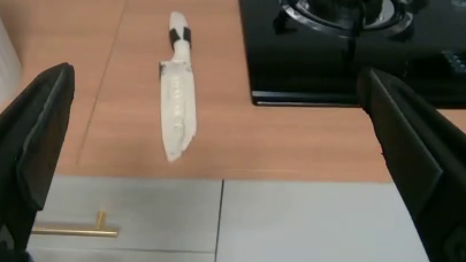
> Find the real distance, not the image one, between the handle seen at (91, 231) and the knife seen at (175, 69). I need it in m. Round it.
0.24 metres.
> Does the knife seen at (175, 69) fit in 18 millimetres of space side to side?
No.
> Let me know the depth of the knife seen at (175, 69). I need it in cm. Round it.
49 centimetres.
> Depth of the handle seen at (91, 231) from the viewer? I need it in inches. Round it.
19 inches.
